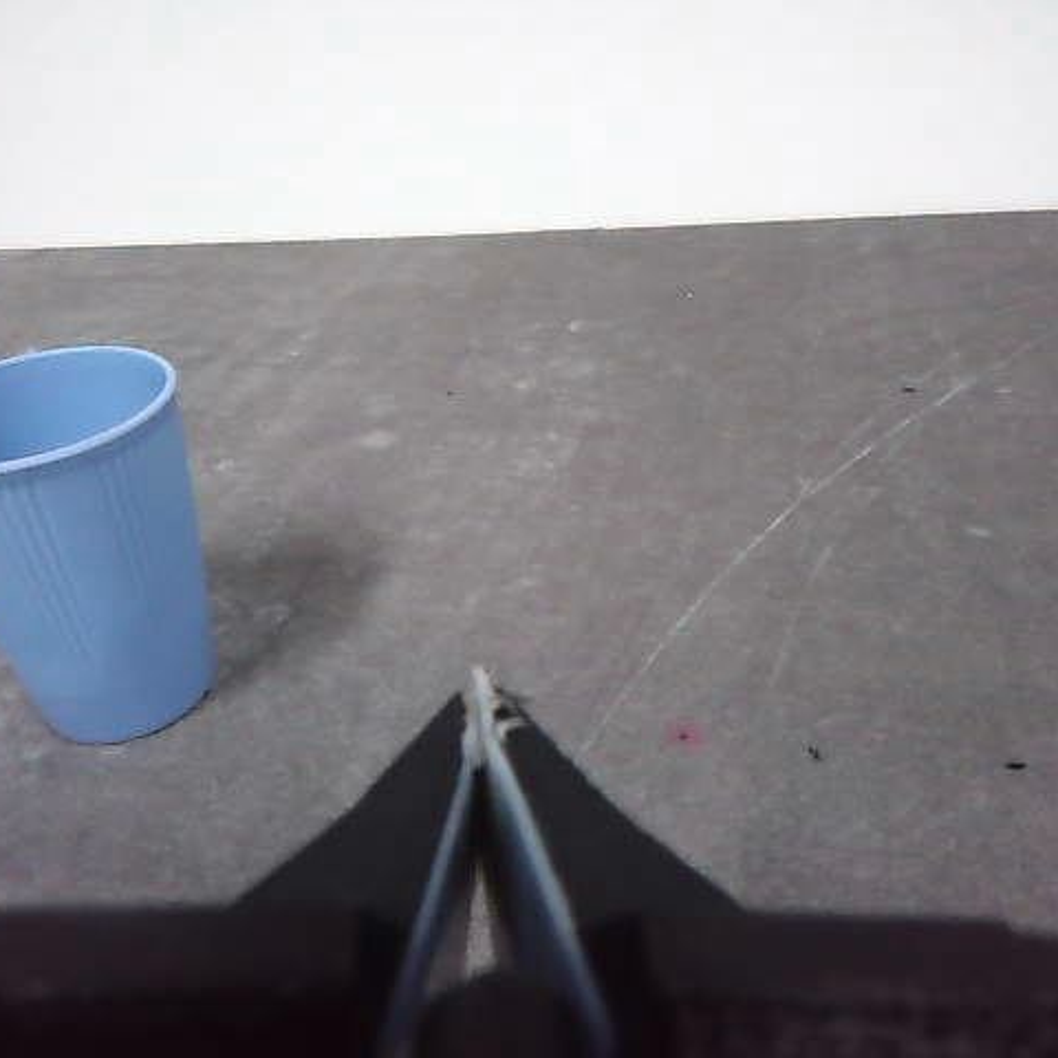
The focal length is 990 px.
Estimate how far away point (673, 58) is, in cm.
65.3
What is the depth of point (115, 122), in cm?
75.1
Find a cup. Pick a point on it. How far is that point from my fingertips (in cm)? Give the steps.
Where the fingertips would meet: pixel (481, 717), depth: about 13.4 cm
Cup: pixel (58, 538), depth: about 26.6 cm
Forward = object depth - fingertip depth = 26.6 - 13.4 = 13.2 cm
Right of the fingertips: about -11.3 cm
Down from the fingertips: about -2.2 cm
Straight-line distance = sqrt(forward^2 + right^2 + down^2) = sqrt(13.2^2 + (-11.3)^2 + (-2.2)^2) = 17.5 cm
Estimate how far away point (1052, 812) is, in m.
0.258
